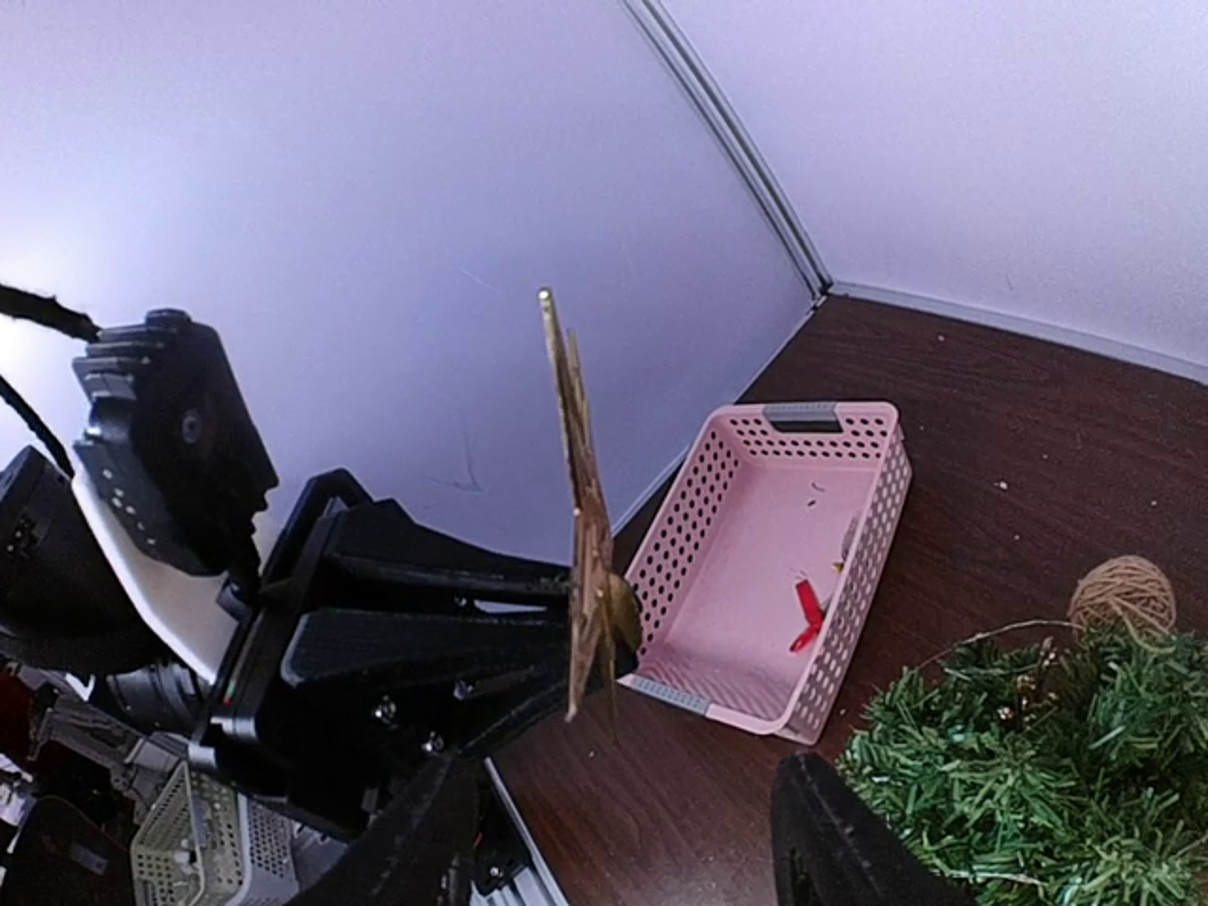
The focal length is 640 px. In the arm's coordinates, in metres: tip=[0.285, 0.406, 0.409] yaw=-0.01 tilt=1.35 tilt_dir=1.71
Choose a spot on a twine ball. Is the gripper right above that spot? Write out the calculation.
Twine ball: at (1125, 589)
Spot straight below the gripper: below the picture
Gap right in the picture ≈ 0.139 m
Gap up in the picture ≈ 0.092 m
Picture right, in the arm's axes = (cos(yaw), sin(yaw)) = (cos(-0.01), sin(-0.01)) = (1.000, -0.010)
Picture up, in the arm's axes = (-sin(yaw), cos(yaw)) = (0.010, 1.000)
Move = gap right × picture right + gap up × picture up = 0.139 × (1.000, -0.010) + 0.092 × (0.010, 1.000) = (0.140, 0.091) m
Target = tip + move = (0.285, 0.406) + (0.140, 0.091) = (0.425, 0.497) m
Distance to move = √(0.140² + 0.091²) = 0.167 m
Lined up (within 0.02 m)? 0.167 ≥ 0.02, so no
